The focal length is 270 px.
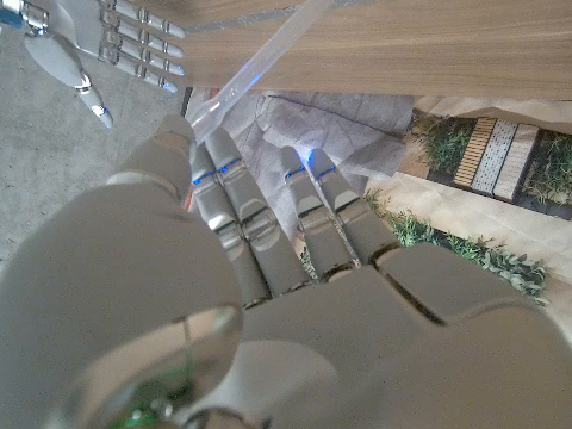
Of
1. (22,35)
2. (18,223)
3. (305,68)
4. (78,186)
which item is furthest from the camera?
(78,186)

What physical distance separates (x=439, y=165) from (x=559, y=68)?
0.607 ft

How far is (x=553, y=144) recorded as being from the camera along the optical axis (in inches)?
16.27

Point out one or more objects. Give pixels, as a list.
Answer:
- pipette (262, 62)

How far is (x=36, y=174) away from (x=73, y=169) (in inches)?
3.17

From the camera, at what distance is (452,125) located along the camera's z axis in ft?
1.613

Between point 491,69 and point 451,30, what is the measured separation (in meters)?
0.107

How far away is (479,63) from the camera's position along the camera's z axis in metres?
0.393

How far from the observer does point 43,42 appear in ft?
1.078

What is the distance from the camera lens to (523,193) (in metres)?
0.424

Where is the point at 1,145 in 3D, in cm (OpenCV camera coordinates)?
(-68.9, -15.2, 66.4)

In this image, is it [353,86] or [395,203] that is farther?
[353,86]

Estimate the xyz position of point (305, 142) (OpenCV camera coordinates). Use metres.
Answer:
(0.050, -0.167, 0.679)

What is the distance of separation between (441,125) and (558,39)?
0.636ft

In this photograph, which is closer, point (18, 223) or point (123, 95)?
point (18, 223)

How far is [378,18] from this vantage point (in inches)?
14.31

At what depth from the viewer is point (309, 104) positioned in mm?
682

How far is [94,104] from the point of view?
0.386 m
